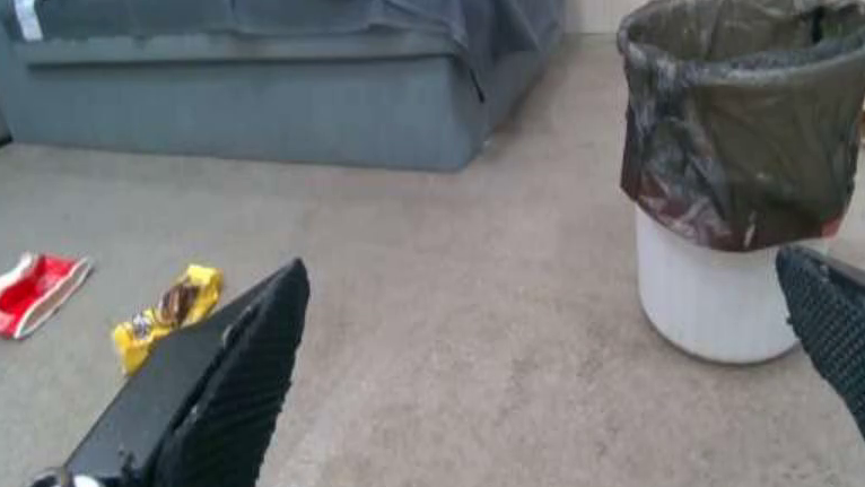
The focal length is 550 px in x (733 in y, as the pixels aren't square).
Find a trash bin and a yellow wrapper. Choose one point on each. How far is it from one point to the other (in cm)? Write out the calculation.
Trash bin: at (749, 80), depth ≈ 42.0 cm
Yellow wrapper: at (191, 298), depth ≈ 74.8 cm
Offset in the image plane ≈ 62.6 cm
Depth offset = 74.8 − 42.0 = 32.8 cm
Distance = √(offset in the image plane² + depth offset²) = √(62.6² + 32.8²) = 70.7 cm
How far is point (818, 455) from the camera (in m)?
0.46
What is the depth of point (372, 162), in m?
1.09
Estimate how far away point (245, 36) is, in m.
1.05
